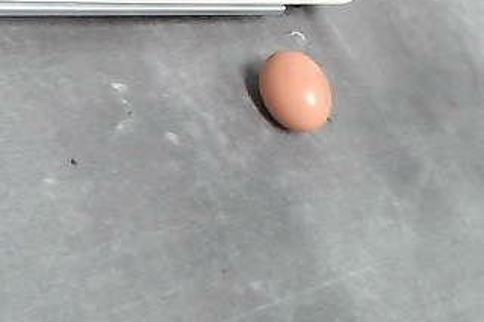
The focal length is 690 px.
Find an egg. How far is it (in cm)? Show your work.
Location: (294, 88)
Opposite edges: (265, 60), (325, 120)
Span in the image = √((325 - 265)² + (120 - 60)²) = 85 px
Real span ≈ 5.7 cm
Depth = focal length · real span / span in the image = 690 · 5.7 / 85 = 46.3 cm
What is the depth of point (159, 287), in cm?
35.9
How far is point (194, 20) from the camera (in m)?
0.487
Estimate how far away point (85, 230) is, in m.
0.356
